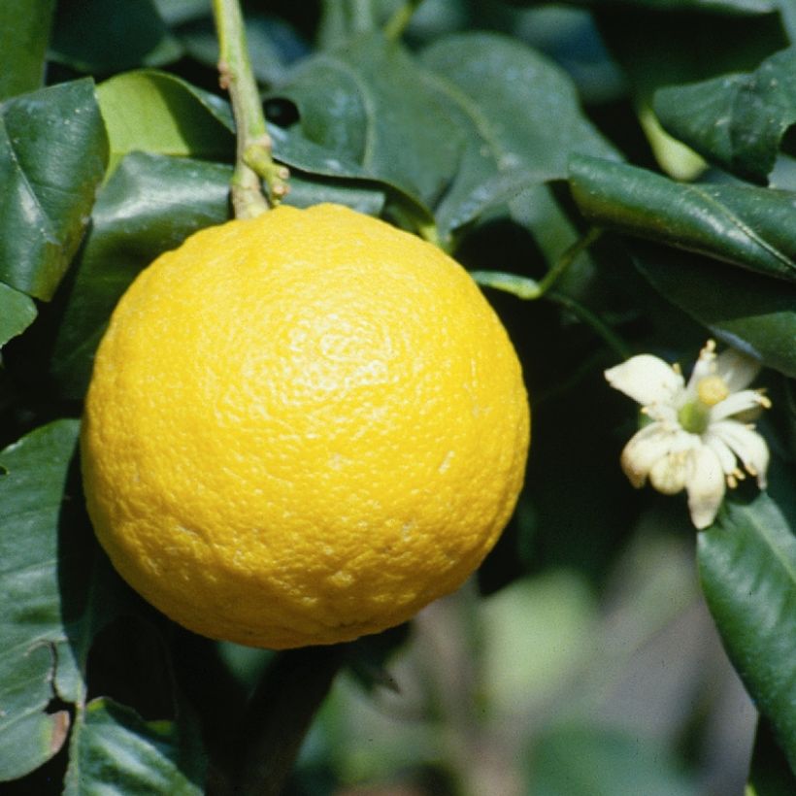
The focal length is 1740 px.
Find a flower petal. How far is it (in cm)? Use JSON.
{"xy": [704, 485], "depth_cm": 31.7}
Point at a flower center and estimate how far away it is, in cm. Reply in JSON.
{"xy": [703, 404], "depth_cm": 32.3}
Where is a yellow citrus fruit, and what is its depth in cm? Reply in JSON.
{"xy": [303, 430], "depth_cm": 27.6}
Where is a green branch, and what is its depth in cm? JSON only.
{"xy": [553, 295], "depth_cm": 33.3}
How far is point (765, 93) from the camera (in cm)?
32.3
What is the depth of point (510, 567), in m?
0.39
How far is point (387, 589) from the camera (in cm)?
28.6
